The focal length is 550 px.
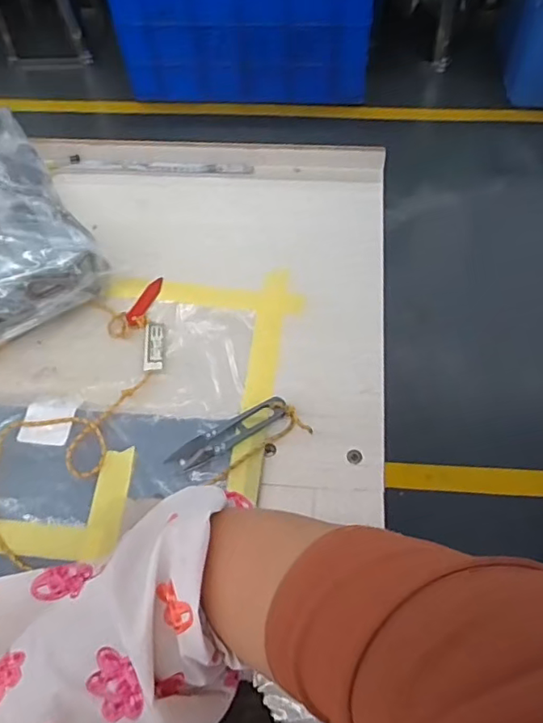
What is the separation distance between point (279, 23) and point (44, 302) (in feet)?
5.593

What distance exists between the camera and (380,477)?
41.9 cm

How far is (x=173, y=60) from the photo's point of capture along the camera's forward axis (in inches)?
75.17

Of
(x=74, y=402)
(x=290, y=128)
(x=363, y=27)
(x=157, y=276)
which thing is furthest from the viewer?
(x=290, y=128)

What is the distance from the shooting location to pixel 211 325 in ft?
1.659

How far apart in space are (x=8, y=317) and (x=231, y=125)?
6.588 feet

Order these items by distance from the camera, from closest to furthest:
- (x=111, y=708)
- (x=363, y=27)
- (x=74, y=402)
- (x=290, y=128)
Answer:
(x=111, y=708) < (x=74, y=402) < (x=363, y=27) < (x=290, y=128)

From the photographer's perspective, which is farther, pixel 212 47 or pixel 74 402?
pixel 212 47

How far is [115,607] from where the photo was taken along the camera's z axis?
0.269 metres

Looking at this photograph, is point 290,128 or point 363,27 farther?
point 290,128

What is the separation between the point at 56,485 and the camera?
0.421m

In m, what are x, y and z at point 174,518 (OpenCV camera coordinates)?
(-0.050, 0.082, 0.285)

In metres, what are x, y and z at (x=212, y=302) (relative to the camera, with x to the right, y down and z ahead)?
(-0.055, -0.055, 0.524)

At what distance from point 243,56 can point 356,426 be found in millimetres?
1807

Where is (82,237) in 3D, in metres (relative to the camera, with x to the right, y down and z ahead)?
(-0.171, -0.112, 0.512)

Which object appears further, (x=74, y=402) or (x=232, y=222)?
(x=232, y=222)

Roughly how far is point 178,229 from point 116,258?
68 mm

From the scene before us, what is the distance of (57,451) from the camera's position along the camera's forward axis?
0.438 m

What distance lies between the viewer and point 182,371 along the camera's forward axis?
18.83 inches

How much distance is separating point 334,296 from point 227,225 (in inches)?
5.47

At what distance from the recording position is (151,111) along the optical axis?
2.313 m

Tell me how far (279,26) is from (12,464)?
72.00 inches

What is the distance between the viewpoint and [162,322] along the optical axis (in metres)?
0.508
